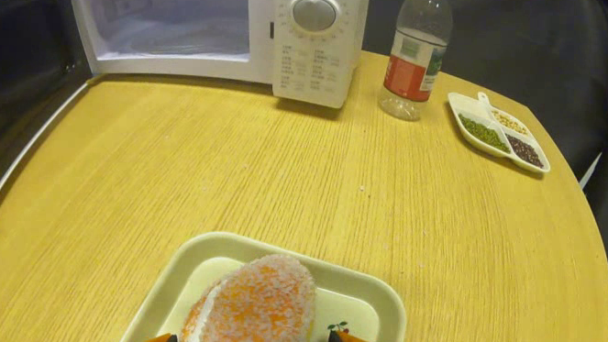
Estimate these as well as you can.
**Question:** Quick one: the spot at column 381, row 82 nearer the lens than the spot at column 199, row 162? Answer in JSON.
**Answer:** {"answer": false}

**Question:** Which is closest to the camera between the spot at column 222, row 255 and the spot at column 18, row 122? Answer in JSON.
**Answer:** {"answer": "spot at column 222, row 255"}

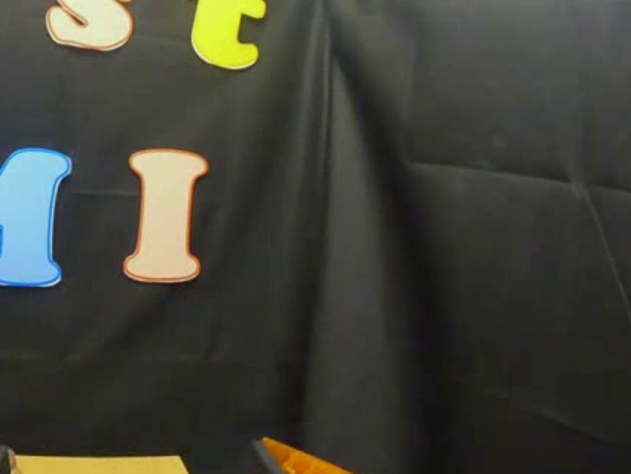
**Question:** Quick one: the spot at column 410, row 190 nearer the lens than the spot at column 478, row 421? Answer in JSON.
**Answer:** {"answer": false}

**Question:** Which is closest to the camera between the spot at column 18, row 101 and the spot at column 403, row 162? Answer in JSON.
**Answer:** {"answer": "spot at column 18, row 101"}

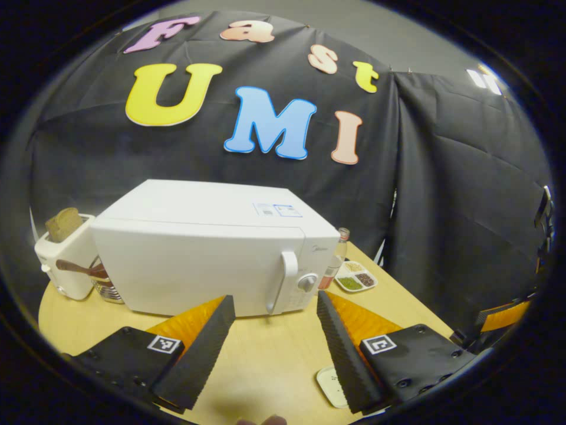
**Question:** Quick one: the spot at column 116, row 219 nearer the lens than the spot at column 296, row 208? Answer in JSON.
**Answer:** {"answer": true}

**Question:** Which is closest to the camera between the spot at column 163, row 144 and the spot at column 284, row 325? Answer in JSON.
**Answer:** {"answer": "spot at column 284, row 325"}

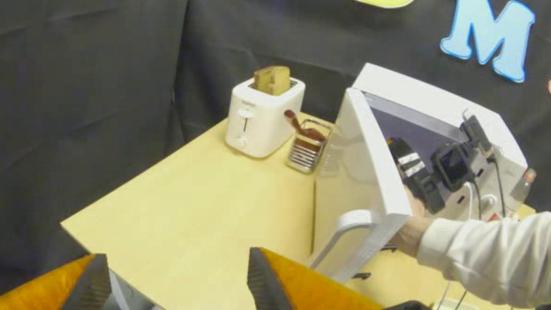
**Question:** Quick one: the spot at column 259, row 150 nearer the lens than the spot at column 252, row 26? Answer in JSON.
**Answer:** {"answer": true}

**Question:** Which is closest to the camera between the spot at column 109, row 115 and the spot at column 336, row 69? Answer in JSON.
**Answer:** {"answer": "spot at column 109, row 115"}

